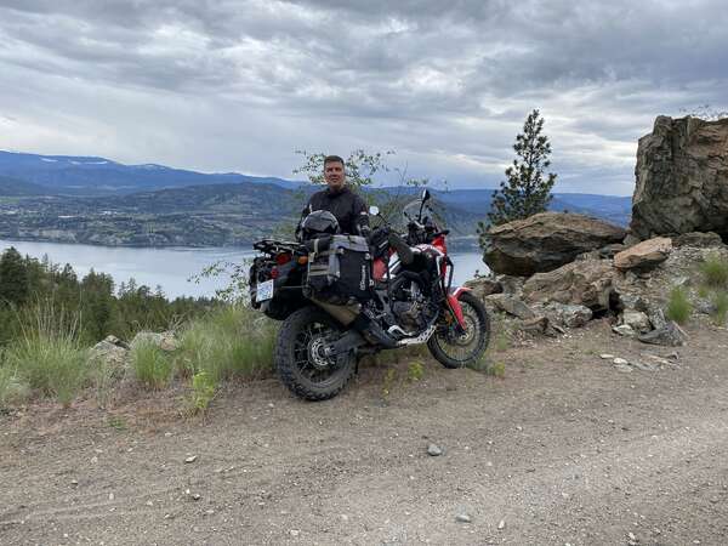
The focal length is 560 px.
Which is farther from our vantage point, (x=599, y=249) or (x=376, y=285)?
(x=599, y=249)

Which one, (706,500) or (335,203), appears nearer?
(706,500)

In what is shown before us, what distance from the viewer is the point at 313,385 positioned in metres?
4.88

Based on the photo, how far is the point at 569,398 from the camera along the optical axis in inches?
211

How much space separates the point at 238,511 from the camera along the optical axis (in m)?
3.25

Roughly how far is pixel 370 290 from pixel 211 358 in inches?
70.5

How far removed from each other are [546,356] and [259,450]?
4070 mm

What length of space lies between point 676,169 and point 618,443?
1020 cm

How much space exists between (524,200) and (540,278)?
1629 cm

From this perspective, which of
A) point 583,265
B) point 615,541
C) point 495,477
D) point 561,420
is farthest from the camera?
point 583,265

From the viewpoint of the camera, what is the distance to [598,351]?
700 cm

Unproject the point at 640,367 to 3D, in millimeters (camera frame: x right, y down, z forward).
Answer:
(3153, 1074, 6453)

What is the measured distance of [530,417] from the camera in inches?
191

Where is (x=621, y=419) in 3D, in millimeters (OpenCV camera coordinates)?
(2232, 1266, 4891)

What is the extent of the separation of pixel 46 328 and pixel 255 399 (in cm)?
251

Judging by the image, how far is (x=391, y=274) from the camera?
221 inches

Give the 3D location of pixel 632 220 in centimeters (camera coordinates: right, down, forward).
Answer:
(626, -123, 1316)

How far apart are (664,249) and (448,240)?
600cm

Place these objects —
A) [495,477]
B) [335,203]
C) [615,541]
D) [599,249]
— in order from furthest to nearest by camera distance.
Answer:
[599,249], [335,203], [495,477], [615,541]

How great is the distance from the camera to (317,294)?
476 centimetres

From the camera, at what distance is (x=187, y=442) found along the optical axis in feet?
13.6

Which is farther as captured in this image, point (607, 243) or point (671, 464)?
point (607, 243)

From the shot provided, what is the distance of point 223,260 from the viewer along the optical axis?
15039mm
